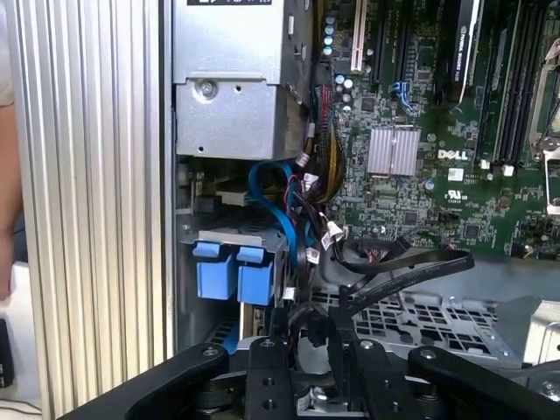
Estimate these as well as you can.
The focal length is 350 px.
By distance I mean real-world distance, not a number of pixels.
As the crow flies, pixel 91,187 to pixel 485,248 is 17.4 inches.
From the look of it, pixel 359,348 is 4.4 inches from the camera.
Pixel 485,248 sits 13.0 inches from the camera.
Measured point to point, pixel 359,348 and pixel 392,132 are 9.8 inches apart.
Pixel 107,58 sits 15.2 inches from the camera.
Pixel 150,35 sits 14.7 inches from the camera.
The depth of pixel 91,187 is 16.5 inches.
